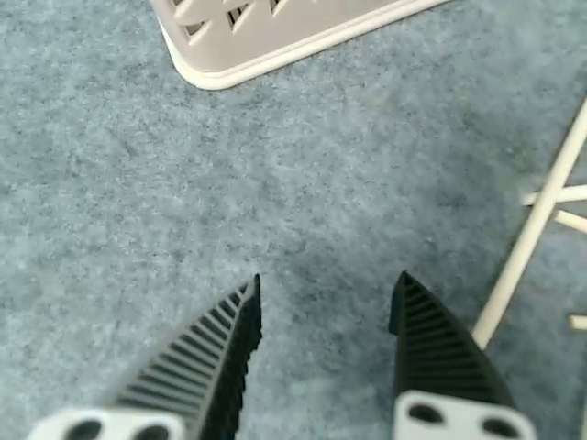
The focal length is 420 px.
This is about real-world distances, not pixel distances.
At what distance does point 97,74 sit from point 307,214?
3.92 inches

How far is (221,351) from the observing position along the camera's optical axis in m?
0.094

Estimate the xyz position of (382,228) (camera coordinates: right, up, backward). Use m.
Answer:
(0.035, -0.005, -0.153)

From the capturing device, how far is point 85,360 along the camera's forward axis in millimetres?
154

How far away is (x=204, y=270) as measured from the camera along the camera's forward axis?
6.07 inches

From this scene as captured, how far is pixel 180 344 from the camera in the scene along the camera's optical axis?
9.6 centimetres

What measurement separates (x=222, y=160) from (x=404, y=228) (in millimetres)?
73

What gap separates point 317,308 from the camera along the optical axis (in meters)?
0.151

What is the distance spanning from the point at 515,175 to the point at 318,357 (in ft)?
0.318

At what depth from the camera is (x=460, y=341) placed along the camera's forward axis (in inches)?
3.75

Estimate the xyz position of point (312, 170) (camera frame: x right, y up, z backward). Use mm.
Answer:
(10, 17, -155)

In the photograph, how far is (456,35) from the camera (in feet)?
0.522

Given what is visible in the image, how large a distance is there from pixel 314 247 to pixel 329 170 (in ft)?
0.098

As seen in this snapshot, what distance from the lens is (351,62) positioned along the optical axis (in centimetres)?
16.0

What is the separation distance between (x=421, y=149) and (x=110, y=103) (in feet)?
0.398

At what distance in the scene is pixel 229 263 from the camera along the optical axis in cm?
15.4

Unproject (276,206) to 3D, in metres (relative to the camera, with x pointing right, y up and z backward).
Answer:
(-0.003, 0.003, -0.155)

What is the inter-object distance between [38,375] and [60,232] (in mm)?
53
